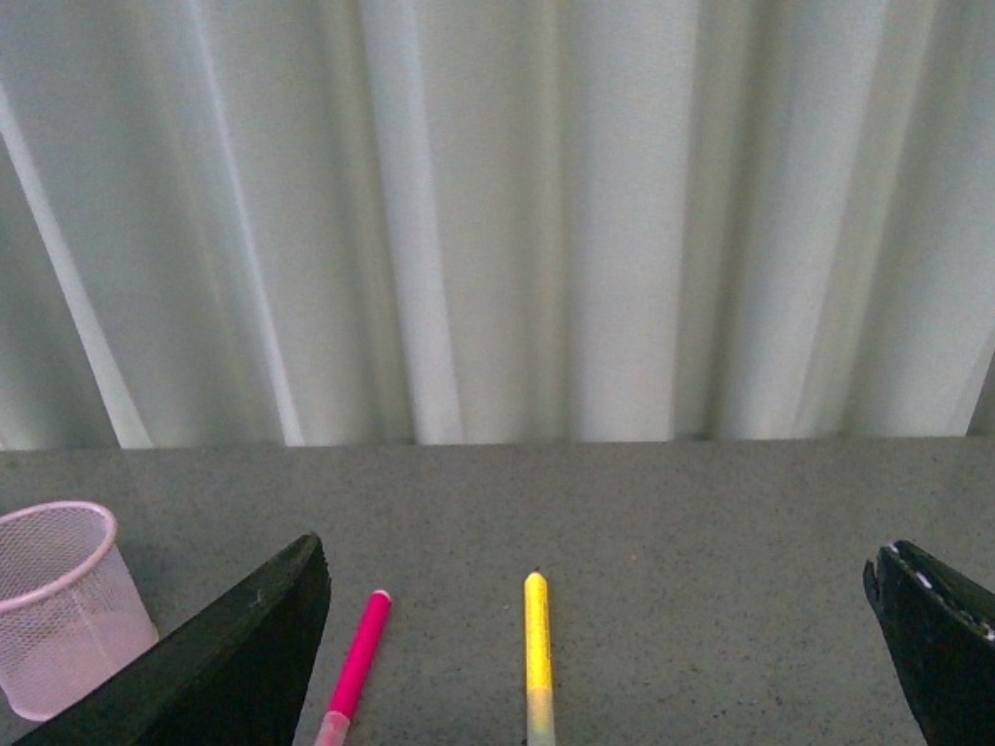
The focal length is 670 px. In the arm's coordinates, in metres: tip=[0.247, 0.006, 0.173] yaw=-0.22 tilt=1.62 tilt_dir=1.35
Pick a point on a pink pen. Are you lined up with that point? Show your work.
Pink pen: pixel (340, 715)
Spot straight below the gripper: below the picture
Offset right in the picture ≈ -0.126 m
Offset up in the picture ≈ 0.176 m
Picture right, in the arm's axes = (cos(yaw), sin(yaw)) = (cos(-0.22), sin(-0.22)) = (0.976, -0.218)
Picture up, in the arm's axes = (-sin(yaw), cos(yaw)) = (0.218, 0.976)
Move = offset right × picture right + offset up × picture up = -0.126 × (0.976, -0.218) + 0.176 × (0.218, 0.976) = (-0.085, 0.199) m
Target = tip + move = (0.247, 0.006) + (-0.085, 0.199) = (0.162, 0.205) m
Distance to move = √((-0.085)² + 0.199²) = 0.216 m
Lined up (within 0.02 m)? 0.216 ≥ 0.02, so no
